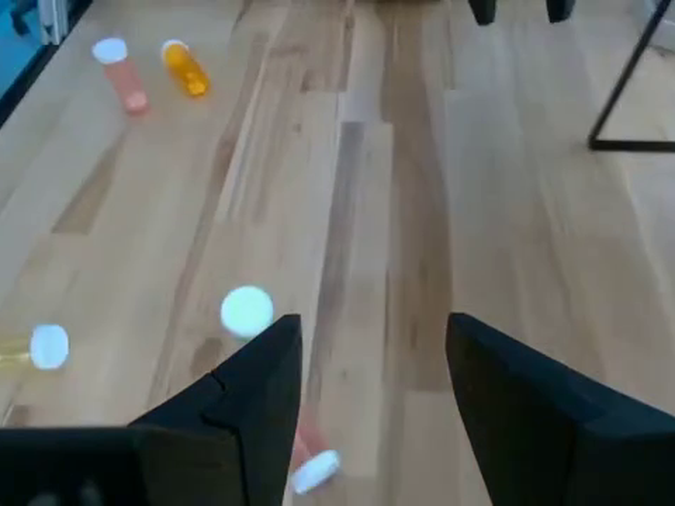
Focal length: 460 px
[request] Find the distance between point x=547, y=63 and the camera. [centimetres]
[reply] 42.9
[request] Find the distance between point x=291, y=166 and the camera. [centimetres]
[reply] 37.3
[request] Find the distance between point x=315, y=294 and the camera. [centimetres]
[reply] 30.6
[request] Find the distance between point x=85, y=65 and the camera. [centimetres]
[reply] 46.7
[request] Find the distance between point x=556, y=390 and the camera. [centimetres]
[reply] 6.8
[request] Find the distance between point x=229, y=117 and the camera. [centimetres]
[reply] 41.1
